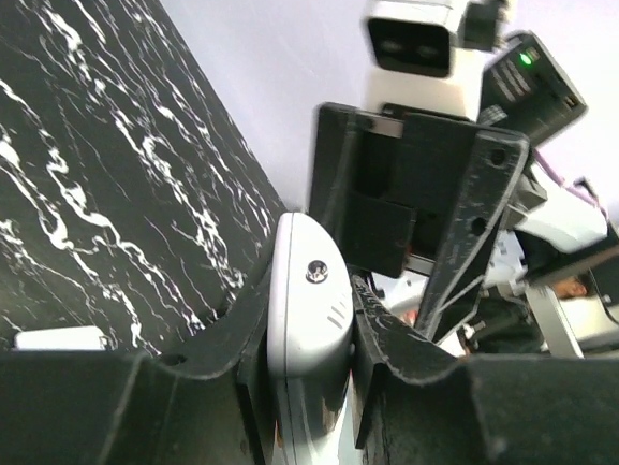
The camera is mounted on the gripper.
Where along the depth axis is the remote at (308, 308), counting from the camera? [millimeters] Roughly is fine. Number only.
91
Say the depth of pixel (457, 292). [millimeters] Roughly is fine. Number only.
209
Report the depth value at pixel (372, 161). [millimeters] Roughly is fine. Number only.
237
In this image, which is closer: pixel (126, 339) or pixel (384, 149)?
pixel (384, 149)
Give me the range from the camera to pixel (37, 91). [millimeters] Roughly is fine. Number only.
376
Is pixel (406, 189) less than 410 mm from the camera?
Yes.
